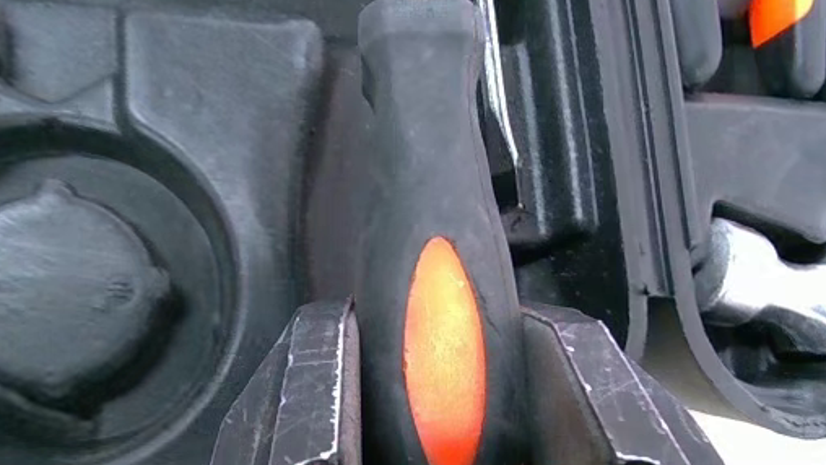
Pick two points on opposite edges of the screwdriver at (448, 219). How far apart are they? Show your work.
Physical size ≈ 1.8 cm
Endpoints: (366, 225), (497, 216)
Apparent size = √((497 - 366)² + (225 - 216)²) = 131 px
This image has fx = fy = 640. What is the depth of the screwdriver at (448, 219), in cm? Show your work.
Depth = focal length · physical size / apparent size = 640 · 1.8 / 131 = 8.8 cm
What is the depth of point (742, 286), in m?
0.131
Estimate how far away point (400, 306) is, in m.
0.081
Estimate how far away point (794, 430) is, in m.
0.124
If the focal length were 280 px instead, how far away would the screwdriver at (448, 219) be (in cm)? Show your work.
Depth = focal length · physical size / apparent size = 280 · 1.8 / 131 = 3.8 cm
